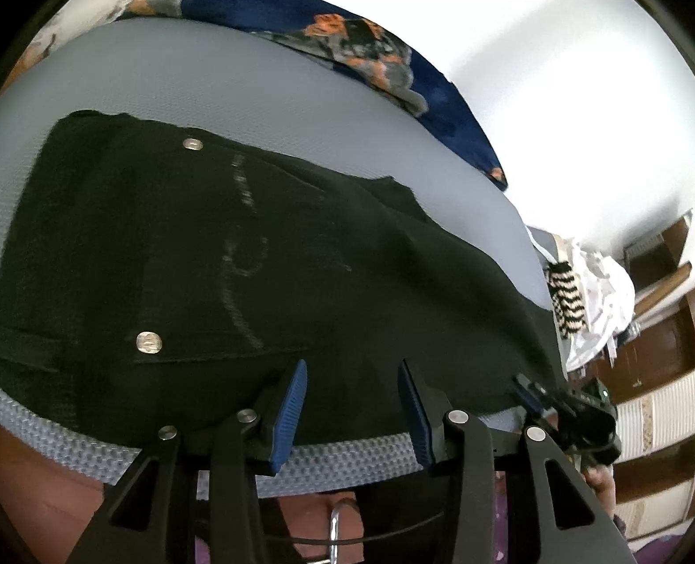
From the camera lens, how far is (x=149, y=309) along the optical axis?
10.9cm

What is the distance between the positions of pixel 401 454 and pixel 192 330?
0.163m

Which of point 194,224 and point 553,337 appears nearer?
point 194,224

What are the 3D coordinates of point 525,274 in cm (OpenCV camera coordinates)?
(39.2, -2.0, 50.4)

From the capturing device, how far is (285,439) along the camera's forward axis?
0.246 ft

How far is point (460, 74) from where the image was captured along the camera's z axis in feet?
1.479

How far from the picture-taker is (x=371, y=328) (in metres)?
0.186

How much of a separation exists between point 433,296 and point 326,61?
466 mm

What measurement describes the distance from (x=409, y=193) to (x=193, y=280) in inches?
9.05

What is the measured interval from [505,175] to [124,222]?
2.944ft

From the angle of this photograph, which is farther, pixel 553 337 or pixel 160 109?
pixel 553 337

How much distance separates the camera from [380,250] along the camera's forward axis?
8.46 inches

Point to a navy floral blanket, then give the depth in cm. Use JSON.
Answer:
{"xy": [394, 70], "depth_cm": 38.9}

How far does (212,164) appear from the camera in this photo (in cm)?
15.0

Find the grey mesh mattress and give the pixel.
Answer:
(261, 97)

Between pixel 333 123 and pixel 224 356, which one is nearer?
pixel 224 356

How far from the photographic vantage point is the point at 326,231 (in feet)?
0.635

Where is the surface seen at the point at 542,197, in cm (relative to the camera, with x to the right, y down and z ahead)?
(68.4, -30.5, 74.1)

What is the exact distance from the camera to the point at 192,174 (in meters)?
0.139
